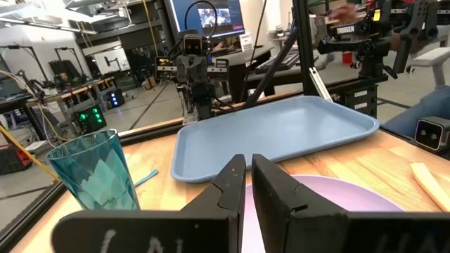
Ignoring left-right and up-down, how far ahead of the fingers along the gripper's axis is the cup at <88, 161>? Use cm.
Looking down the gripper's axis, the fingertips are behind the cup at <88, 161> by 15.6 cm.
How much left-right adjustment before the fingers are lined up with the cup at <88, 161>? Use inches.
Taken left-right from the claw, the cup at <88, 161> is located 7.3 in left.
